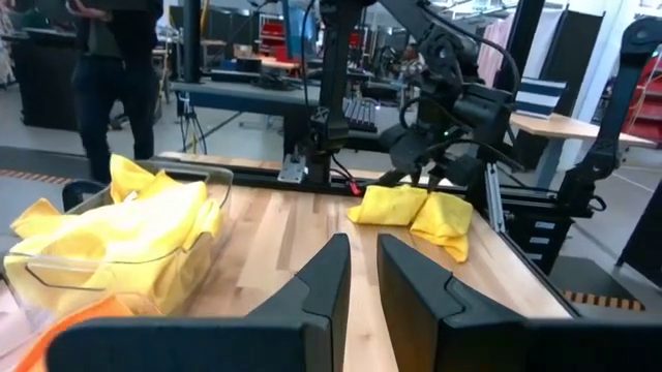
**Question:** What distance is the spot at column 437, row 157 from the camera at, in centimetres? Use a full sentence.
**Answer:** The spot at column 437, row 157 has a depth from the camera of 55.6 centimetres.

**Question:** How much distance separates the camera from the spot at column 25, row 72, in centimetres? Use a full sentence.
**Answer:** The spot at column 25, row 72 appears at a camera distance of 340.7 centimetres.

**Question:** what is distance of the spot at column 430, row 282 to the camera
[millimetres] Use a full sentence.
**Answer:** Relative to the camera, the spot at column 430, row 282 sits at a depth of 71 millimetres.

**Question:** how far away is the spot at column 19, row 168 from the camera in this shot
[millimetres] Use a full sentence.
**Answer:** Looking through the camera, the spot at column 19, row 168 is about 2665 millimetres away.

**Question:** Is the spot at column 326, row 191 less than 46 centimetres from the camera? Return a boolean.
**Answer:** false

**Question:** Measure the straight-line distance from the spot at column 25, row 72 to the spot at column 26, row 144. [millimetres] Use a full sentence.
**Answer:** The estimated distance from the spot at column 26, row 144 to the spot at column 25, row 72 is 848 millimetres.

